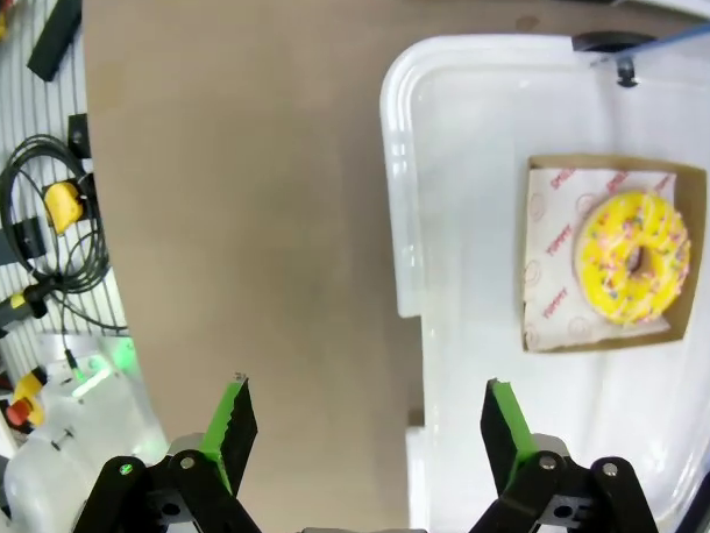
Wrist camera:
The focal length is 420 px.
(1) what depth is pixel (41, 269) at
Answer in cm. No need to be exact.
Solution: The estimated depth of pixel (41, 269) from the camera is 52 centimeters.
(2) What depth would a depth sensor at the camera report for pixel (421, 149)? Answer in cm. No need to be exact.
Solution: Looking through the camera, pixel (421, 149) is about 27 centimeters away.
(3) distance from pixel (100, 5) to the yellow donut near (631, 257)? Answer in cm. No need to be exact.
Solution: From pixel (100, 5) to the yellow donut near (631, 257) it is 47 centimeters.
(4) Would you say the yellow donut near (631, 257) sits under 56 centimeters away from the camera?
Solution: yes
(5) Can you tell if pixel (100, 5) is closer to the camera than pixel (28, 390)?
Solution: yes
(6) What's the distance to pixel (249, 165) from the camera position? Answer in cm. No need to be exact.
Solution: The camera is separated from pixel (249, 165) by 30 centimeters.
